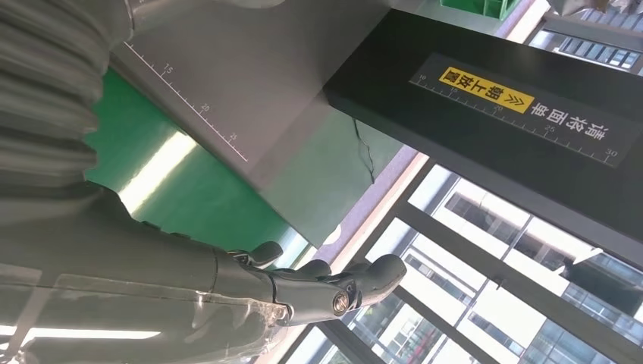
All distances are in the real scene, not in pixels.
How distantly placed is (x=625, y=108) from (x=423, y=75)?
0.176m

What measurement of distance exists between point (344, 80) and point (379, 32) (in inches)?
2.97

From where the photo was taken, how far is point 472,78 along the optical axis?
34.5 cm

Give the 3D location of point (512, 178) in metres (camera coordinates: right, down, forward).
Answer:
(0.166, -0.002, 0.295)

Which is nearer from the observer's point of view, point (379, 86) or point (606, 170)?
point (606, 170)

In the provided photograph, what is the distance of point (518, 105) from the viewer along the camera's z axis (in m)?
0.317

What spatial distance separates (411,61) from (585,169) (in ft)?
0.655

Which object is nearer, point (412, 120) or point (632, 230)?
point (632, 230)

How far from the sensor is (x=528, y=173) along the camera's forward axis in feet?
0.956

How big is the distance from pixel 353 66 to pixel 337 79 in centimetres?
2.4

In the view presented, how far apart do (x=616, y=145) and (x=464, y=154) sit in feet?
0.377

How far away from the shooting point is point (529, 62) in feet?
1.080

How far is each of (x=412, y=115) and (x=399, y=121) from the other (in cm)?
1.4

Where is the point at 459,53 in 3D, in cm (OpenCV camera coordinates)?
(14.7, -13.7, 36.1)

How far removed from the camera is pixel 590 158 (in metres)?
0.277

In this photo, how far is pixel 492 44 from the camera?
0.351 m

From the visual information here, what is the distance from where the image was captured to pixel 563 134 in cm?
29.2

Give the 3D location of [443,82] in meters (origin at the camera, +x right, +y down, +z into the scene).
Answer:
(0.127, -0.104, 0.355)

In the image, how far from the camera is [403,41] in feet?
1.296

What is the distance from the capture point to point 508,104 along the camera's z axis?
321mm
